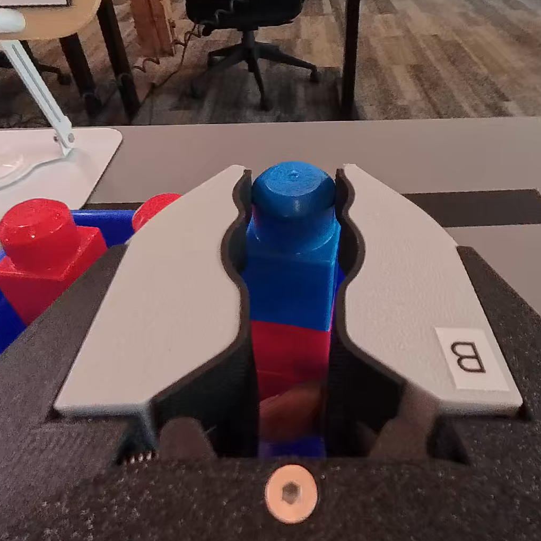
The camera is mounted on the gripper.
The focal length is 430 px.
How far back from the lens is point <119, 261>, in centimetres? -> 9.2 cm
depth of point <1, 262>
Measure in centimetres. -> 18.2 cm
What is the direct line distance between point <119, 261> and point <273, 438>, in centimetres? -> 11.2 cm
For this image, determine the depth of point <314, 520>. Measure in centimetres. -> 5.4 cm
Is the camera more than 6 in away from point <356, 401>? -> no
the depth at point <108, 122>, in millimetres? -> 1925 mm
